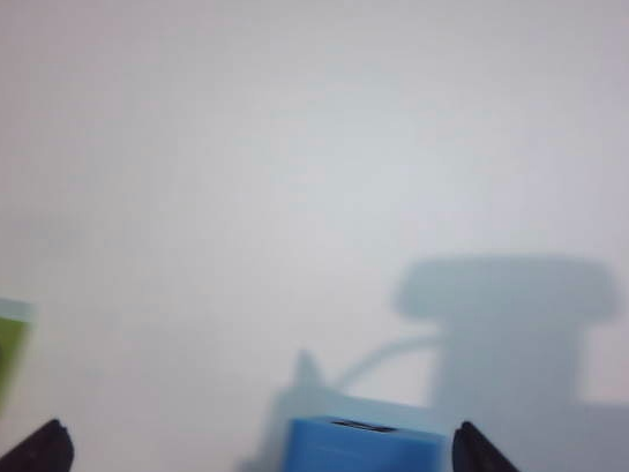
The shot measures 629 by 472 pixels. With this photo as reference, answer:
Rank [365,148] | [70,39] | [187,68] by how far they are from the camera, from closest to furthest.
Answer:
[365,148]
[187,68]
[70,39]

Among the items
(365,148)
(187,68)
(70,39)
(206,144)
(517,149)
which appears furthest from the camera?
(70,39)

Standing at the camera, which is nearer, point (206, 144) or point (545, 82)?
point (545, 82)

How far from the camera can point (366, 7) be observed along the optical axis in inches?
11.24

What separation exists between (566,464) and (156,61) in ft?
0.979

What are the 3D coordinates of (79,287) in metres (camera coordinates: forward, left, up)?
(0.286, 0.128, -0.028)

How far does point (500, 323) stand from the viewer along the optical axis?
0.708 ft

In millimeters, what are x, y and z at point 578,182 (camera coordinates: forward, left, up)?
(223, -112, 22)

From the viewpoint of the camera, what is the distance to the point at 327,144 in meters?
0.267

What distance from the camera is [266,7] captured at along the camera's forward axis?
0.308 metres

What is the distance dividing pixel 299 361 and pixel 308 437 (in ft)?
0.202

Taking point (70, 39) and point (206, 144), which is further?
point (70, 39)

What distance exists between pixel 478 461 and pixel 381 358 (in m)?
0.141

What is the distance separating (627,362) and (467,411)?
6.2cm

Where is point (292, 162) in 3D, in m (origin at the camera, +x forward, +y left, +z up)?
(0.270, 0.011, 0.038)

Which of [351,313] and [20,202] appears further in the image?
[20,202]

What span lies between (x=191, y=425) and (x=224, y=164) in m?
0.132

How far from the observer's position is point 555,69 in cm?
24.1

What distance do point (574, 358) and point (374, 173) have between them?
116 mm

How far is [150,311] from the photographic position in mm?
268

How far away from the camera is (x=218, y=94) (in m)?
0.299

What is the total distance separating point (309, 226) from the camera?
255mm

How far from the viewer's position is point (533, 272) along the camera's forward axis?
218 millimetres
